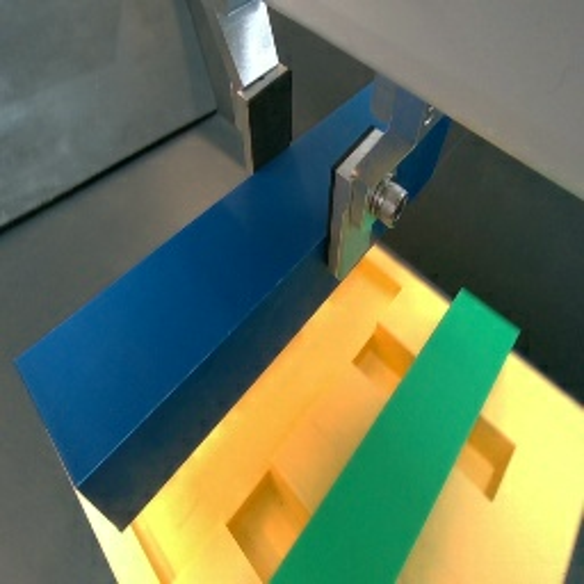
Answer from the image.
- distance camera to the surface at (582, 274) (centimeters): 25.0
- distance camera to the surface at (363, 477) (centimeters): 16.3
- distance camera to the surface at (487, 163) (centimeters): 27.0
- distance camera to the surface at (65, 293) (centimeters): 31.4
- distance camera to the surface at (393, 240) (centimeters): 35.1
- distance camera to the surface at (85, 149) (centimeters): 38.8
